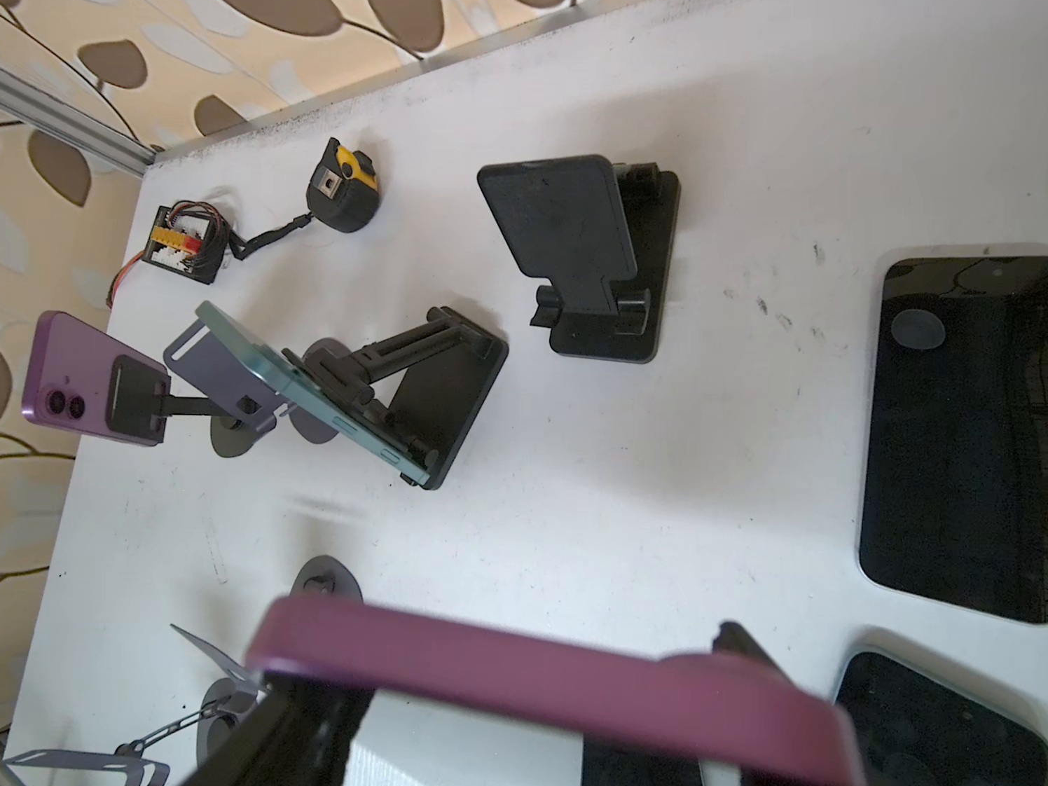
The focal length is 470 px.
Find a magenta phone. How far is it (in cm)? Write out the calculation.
Pixel: (94, 382)
Endpoints: (89, 434), (108, 335)
Span in the image = √((108 - 89)² + (434 - 335)²) = 101 px
Actual span ≈ 7.0 cm
Distance from the camera = focal length × actual span / span in the image = 470 × 7.0 / 101 = 32.6 cm
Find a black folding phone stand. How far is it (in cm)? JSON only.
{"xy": [584, 216], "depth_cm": 21.8}
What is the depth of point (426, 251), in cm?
38.6
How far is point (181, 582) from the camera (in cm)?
45.6
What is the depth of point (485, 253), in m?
0.36
